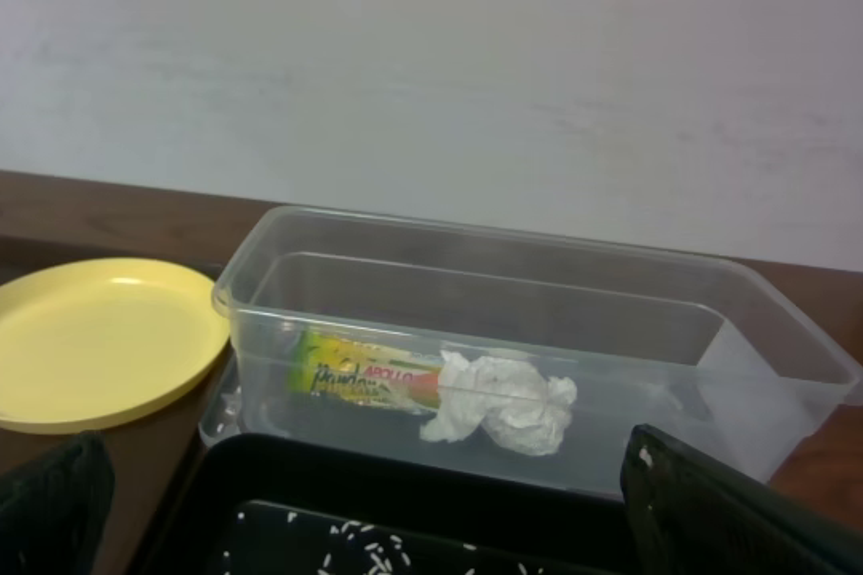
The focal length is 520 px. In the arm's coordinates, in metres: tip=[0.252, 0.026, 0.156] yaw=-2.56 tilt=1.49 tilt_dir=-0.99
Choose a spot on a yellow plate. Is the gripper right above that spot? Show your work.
Yellow plate: at (90, 342)
Going straight down, the gripper lands: below the image
Gap right in the image ≈ -0.181 m
Gap up in the image ≈ 0.232 m
Image right, in the arm's axes = (cos(yaw), sin(yaw)) = (cos(-2.56), sin(-2.56)) = (-0.836, -0.549)
Image up, in the arm's axes = (-sin(yaw), cos(yaw)) = (0.549, -0.836)
Move = gap right × image right + gap up × image up = -0.181 × (-0.836, -0.549) + 0.232 × (0.549, -0.836) = (0.279, -0.095) m
New position = tip + move = (0.252, 0.026) + (0.279, -0.095) = (0.531, -0.069) m
Distance to move = √(0.279² + (-0.095)²) = 0.295 m
Lined up (within 0.02 m)? 0.295 ≥ 0.02, so no
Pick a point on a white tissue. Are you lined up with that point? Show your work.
White tissue: at (497, 393)
Going straight down, the gripper lands: below the image
Gap right in the image ≈ 0.075 m
Gap up in the image ≈ 0.135 m
Image right, in the arm's axes = (cos(yaw), sin(yaw)) = (cos(-2.56), sin(-2.56)) = (-0.836, -0.549)
Image up, in the arm's axes = (-sin(yaw), cos(yaw)) = (0.549, -0.836)
Move = gap right × image right + gap up × image up = 0.075 × (-0.836, -0.549) + 0.135 × (0.549, -0.836) = (0.011, -0.154) m
New position = tip + move = (0.252, 0.026) + (0.011, -0.154) = (0.263, -0.128) m
Distance to move = √(0.011² + (-0.154)²) = 0.154 m
Lined up (within 0.02 m)? 0.154 ≥ 0.02, so no
